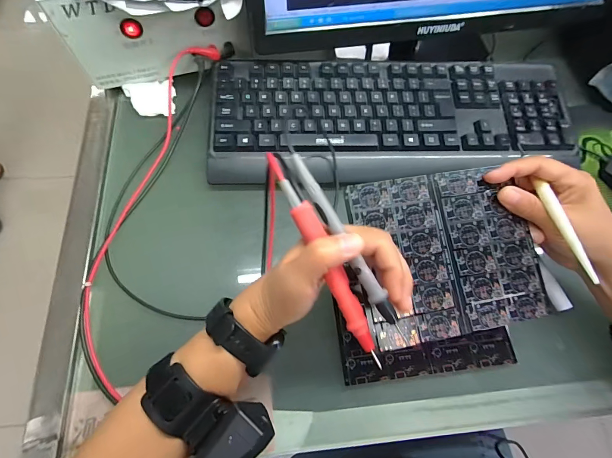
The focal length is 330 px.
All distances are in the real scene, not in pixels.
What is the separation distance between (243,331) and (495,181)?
25.7cm

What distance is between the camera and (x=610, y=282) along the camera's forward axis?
29.6 centimetres

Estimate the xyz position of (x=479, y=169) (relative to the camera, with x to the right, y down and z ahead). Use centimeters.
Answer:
(16.3, -5.6, 30.9)

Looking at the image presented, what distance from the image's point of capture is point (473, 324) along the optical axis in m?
0.29

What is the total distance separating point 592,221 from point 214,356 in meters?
0.34

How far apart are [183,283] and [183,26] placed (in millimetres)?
310

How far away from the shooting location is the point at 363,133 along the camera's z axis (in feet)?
1.26

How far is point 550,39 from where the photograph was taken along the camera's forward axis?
1.563 feet

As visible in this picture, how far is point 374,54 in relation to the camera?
23.26 inches

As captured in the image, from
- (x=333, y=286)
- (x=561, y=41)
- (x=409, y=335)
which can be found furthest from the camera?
(x=561, y=41)

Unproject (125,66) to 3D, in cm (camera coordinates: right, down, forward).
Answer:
(-21.7, -19.6, 39.6)

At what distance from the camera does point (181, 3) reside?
31.7 cm

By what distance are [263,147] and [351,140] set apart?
10.1cm

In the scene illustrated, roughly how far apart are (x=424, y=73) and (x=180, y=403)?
1.413 ft

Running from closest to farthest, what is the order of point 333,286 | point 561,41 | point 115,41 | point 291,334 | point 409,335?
point 333,286, point 409,335, point 291,334, point 115,41, point 561,41

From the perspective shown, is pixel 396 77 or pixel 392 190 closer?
pixel 392 190

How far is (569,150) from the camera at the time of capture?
0.40m

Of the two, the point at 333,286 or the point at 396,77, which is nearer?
the point at 333,286

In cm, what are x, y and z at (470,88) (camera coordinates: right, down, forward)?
(20.5, -17.5, 40.9)

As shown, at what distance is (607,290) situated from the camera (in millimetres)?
302

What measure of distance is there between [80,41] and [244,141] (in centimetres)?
20.3

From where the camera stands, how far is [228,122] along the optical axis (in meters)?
0.38

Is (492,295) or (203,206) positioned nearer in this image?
(492,295)
